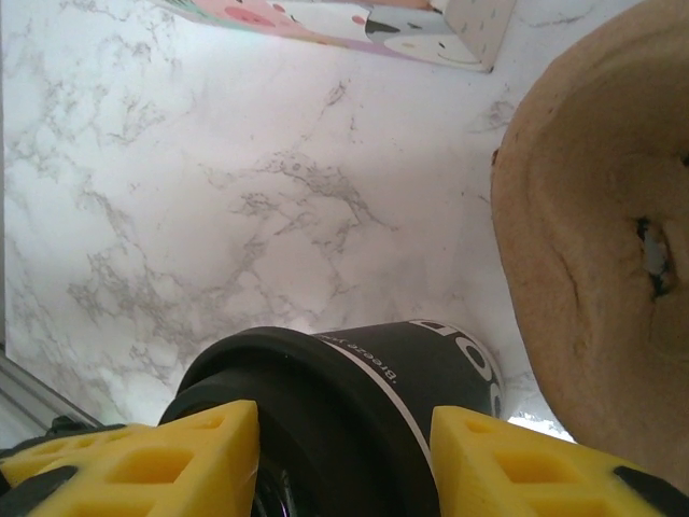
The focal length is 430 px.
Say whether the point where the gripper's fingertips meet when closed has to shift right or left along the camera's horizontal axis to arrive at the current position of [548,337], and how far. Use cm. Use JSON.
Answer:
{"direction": "right", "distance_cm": 4.4}

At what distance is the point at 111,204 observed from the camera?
0.353m

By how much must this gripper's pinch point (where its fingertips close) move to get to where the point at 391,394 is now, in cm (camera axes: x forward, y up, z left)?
(0.7, 0.4, -1.1)

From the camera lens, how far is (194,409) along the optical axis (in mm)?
100

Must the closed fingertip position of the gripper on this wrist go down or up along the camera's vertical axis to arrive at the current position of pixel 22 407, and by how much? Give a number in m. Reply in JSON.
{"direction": "down", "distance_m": 0.134}

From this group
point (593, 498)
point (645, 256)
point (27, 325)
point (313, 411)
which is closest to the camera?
point (593, 498)

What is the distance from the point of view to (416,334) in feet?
0.484

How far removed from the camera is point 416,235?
0.657 ft

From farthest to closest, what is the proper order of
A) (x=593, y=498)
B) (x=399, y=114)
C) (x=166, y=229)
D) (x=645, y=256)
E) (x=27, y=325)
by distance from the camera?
(x=27, y=325) > (x=166, y=229) > (x=399, y=114) > (x=645, y=256) > (x=593, y=498)

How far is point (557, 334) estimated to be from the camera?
0.092 m

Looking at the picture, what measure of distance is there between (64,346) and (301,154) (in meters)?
0.347

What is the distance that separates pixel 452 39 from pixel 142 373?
12.79 inches

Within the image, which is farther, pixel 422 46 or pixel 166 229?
pixel 166 229

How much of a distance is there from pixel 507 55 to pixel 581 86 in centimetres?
9.8

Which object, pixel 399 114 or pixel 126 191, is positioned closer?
pixel 399 114

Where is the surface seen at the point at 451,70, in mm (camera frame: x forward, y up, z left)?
(186, 84, -47)

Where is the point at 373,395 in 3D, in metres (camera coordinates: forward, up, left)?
(0.095, -0.030, -0.006)

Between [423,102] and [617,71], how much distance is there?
115 millimetres

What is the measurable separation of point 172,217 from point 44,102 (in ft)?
0.777

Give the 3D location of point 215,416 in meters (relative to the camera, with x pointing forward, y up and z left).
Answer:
(0.082, -0.030, 0.025)

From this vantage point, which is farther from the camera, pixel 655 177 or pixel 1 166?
pixel 1 166

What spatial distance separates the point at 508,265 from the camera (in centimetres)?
9.7

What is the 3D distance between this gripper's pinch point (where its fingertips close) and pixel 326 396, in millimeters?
7

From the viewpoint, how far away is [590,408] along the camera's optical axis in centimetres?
9.1

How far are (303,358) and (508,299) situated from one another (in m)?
0.113

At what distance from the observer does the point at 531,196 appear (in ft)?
0.312

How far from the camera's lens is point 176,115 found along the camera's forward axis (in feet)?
0.975
